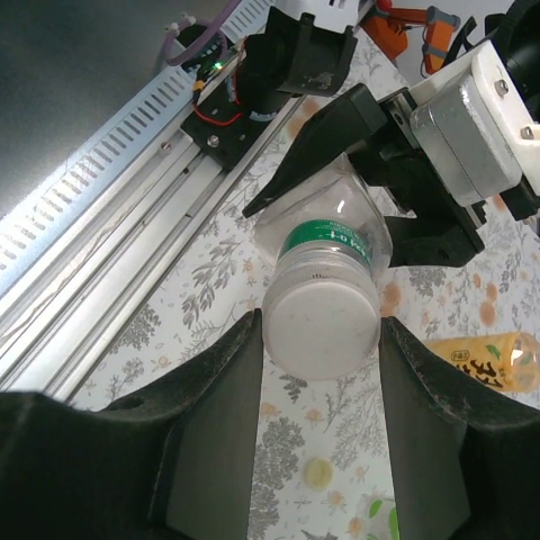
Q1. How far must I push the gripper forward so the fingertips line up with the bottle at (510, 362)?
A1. 131 millimeters

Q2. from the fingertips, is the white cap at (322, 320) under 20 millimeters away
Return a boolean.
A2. true

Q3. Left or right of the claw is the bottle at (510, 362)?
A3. right

